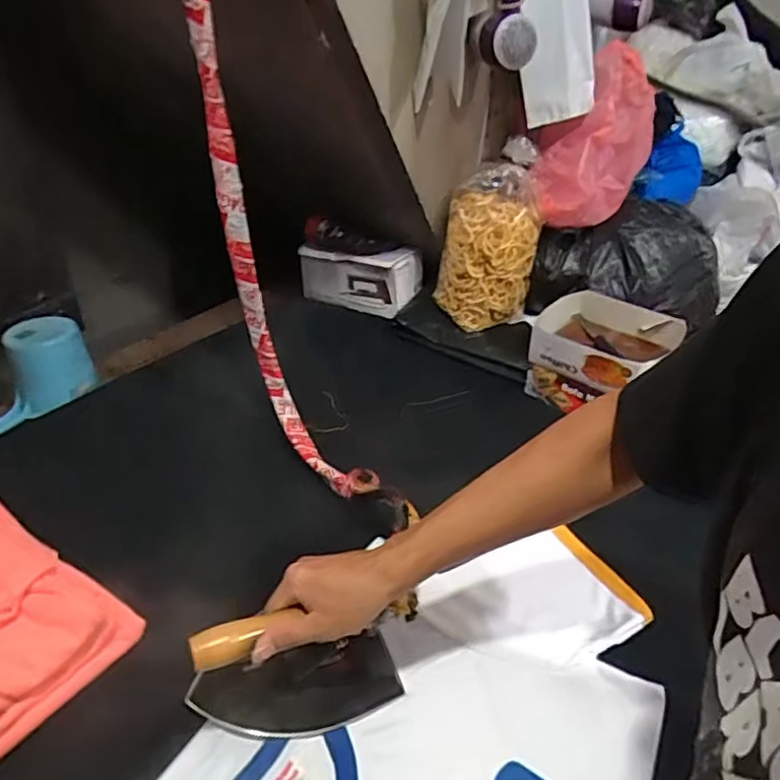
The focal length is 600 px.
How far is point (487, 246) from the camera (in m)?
1.106
